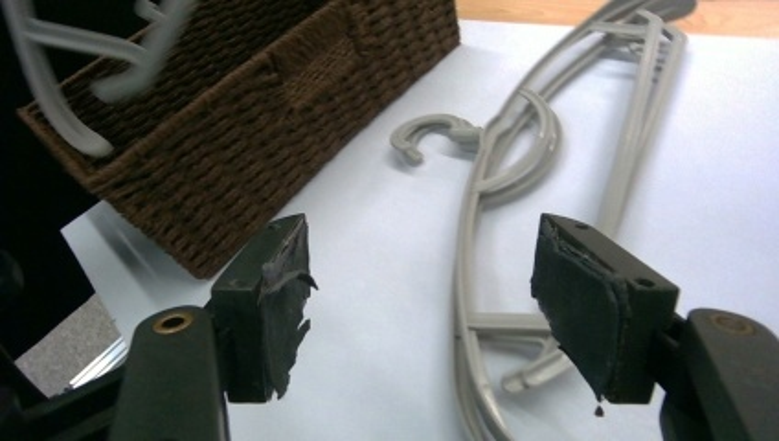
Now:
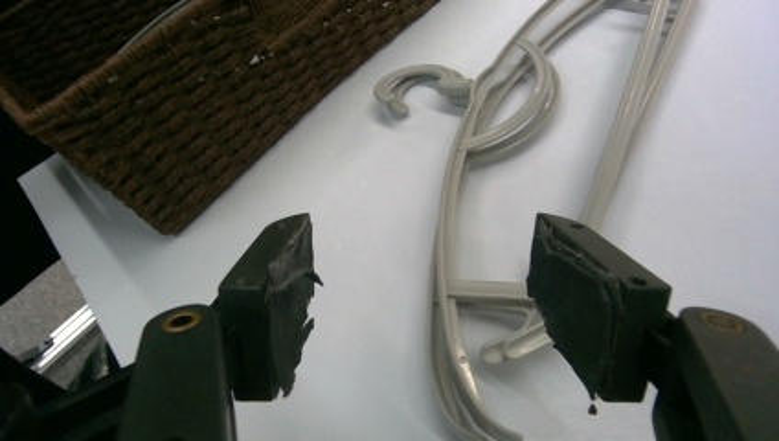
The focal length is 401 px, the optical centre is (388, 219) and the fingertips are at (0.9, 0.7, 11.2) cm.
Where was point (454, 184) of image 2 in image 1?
[469, 223]
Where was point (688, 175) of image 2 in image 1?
[686, 210]
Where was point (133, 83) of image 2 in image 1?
[179, 144]
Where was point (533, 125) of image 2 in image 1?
[539, 168]
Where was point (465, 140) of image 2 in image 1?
[477, 183]
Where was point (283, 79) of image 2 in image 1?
[307, 133]
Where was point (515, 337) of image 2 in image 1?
[533, 365]
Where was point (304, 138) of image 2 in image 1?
[326, 185]
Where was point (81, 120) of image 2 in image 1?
[134, 178]
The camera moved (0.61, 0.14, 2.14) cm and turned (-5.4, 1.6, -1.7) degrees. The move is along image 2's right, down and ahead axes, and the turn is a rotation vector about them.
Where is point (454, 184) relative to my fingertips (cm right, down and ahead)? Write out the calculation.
Same point in image 1: (469, 223)
Lens distortion: small
Without the rotation = (469, 223) rotated by (5.4, -1.6, 1.7) degrees = (458, 187)
Parallax in x = 458 - 454 = 4 px, too small to triangulate
Depth ≈ 25.0 cm
Right of the camera = (x - centre x) × depth / focal length = (454 - 388) × 25.0 / 401 = 4.1 cm
Down from the camera = (y - centre y) × depth / focal length = (184 - 219) × 25.0 / 401 = -2.2 cm
From the fingertips = (right, down, depth) - fingertips = (4.1, -2.2, 25.0) - (0.9, 0.7, 11.2) = (3.2, -2.9, 13.8) cm
If I closed now, would that point be between the fingertips? no
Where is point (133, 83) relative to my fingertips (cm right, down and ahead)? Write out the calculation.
Same point in image 1: (179, 144)
Lens distortion: small
Without the rotation = (179, 144) rotated by (5.4, -1.6, 1.7) degrees = (162, 96)
Parallax in x = 162 - 133 = 29 px
Pixels from centre = 162 - 388 = -226 px
Depth = (focal length × move right - pixels from centre × move ahead) / parallax = (401 × 0.61 - (-226) × 2.14) / 29 = (244.61 - (-483.64)) / 29 = 728.25 / 29 = 25.1 cm
Right of the camera ≈ -16.2 cm
Down from the camera ≈ -8.6 cm
From the fingertips = (right, down, depth) - fingertips = (-16.2, -8.6, 25.1) - (0.9, 0.7, 11.2) = (-17.1, -9.3, 13.9) cm
If I closed now, would that point be between the fingertips? no
